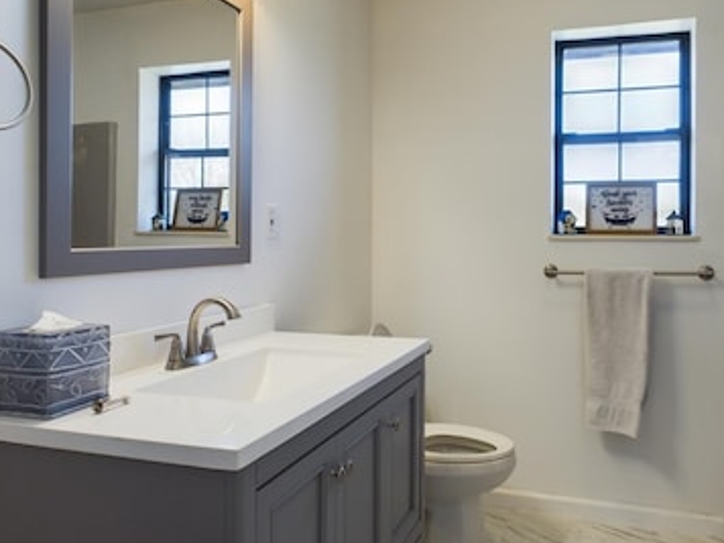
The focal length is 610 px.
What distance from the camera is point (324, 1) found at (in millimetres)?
2313

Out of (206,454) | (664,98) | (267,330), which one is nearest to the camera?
(206,454)

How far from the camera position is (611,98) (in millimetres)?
2478

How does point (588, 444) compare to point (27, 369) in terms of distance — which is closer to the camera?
point (27, 369)

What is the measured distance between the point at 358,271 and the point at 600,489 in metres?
1.35

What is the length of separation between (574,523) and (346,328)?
1.22 m

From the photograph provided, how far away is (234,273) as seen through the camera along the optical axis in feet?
6.24

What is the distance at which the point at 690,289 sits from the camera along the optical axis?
230cm

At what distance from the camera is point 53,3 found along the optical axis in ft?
4.18

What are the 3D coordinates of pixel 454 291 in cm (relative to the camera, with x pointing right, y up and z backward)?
(42, -8, -269)

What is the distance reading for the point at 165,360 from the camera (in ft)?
5.26

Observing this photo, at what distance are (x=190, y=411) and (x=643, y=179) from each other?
6.73ft

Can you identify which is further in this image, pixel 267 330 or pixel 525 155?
pixel 525 155

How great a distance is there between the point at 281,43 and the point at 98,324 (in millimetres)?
1126

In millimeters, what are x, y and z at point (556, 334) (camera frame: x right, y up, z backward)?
(827, -261, -2532)

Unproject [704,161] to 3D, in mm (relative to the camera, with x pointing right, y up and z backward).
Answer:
(1361, 433, -2229)

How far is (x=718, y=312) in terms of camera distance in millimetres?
2261

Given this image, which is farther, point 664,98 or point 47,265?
point 664,98

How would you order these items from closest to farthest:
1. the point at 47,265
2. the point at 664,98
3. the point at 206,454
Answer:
the point at 206,454 → the point at 47,265 → the point at 664,98

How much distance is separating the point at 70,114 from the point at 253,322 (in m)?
0.82

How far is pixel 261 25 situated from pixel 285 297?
0.90 m

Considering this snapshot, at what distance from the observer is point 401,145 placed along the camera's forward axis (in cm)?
274

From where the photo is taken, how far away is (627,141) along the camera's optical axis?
8.05ft
